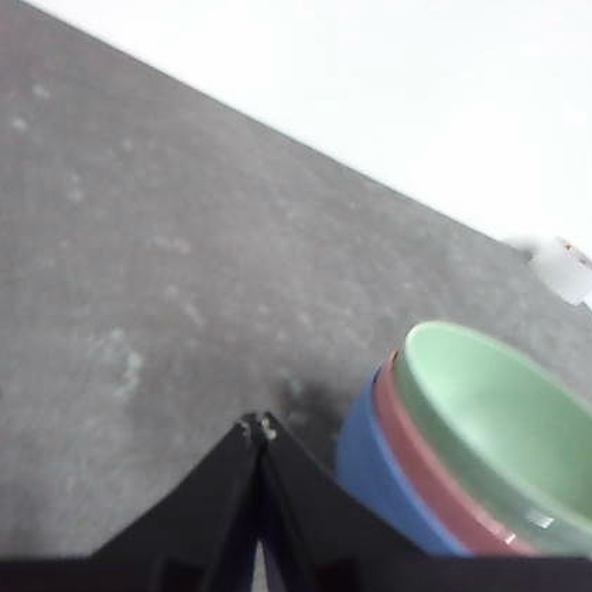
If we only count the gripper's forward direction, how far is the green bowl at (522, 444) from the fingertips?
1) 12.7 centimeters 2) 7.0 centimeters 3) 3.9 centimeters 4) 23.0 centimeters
4

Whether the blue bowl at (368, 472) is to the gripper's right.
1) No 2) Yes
2

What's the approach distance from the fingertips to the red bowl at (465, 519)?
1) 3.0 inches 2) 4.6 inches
2

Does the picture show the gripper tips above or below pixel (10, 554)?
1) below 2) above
2

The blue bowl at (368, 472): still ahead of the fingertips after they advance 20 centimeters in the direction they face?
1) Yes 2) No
2

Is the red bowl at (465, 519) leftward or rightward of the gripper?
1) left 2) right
2

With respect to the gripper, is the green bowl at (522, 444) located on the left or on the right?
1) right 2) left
1

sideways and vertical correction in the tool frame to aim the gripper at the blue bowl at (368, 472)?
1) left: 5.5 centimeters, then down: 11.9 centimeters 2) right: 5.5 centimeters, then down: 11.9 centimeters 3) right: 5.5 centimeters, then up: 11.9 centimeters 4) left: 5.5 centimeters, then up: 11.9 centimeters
2

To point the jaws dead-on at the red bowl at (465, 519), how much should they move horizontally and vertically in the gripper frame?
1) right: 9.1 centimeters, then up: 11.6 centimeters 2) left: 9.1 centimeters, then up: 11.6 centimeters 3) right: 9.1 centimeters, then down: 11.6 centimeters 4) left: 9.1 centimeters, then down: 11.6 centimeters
3

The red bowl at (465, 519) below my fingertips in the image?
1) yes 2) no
1

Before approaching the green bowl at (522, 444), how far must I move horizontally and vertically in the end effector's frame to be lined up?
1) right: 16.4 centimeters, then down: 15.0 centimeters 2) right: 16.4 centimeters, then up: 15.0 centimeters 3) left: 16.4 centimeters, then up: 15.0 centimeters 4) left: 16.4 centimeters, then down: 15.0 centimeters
1

